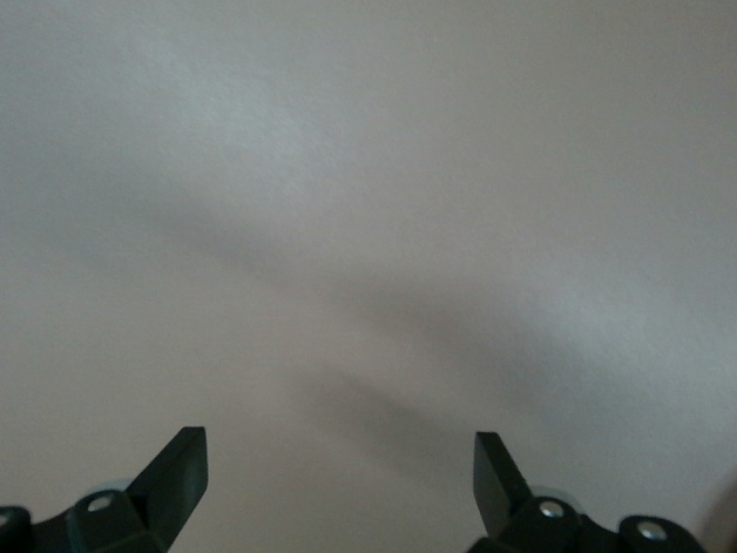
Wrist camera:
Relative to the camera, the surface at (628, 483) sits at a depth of three hundred twenty-one millimetres.
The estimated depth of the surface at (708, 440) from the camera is three hundred seventeen millimetres.
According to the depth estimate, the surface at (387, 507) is three hundred twenty-four millimetres from the camera.
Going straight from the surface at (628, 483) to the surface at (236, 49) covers three hundred ninety-nine millimetres.
